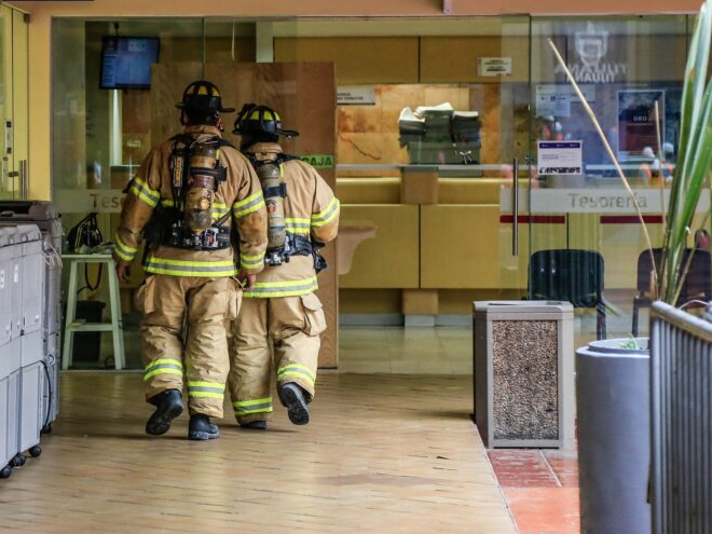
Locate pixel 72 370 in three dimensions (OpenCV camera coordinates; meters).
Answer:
(-2.02, 0.74, 19.06)

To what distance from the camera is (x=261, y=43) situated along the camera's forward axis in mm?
19011

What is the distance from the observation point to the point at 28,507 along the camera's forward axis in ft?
37.0

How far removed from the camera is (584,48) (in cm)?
1827

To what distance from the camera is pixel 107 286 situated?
19.2m

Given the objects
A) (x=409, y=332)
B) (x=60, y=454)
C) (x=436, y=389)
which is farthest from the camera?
(x=409, y=332)

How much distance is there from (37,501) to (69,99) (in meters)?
7.95

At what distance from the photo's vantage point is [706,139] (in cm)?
839

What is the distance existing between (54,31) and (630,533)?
10.7m

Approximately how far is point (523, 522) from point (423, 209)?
1412cm

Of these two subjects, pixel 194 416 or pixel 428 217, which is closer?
pixel 194 416

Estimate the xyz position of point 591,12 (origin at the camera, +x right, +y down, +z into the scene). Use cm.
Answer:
(161, -173, 1823)

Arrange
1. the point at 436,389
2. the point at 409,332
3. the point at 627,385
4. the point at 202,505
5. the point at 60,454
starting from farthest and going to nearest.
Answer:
the point at 409,332 > the point at 436,389 > the point at 60,454 > the point at 202,505 > the point at 627,385

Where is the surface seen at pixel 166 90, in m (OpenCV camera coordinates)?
(-1.35, -1.26, 19.03)

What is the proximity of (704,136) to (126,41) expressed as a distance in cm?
1096

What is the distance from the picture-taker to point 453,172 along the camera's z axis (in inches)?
1009

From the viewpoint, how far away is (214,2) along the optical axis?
18609mm

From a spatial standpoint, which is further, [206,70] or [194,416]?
[206,70]

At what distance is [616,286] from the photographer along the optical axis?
1838 cm

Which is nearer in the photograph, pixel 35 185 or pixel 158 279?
pixel 158 279

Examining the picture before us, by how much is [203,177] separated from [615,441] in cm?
518

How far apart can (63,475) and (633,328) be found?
21.7 ft

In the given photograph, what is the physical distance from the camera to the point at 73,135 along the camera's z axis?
19.2 metres
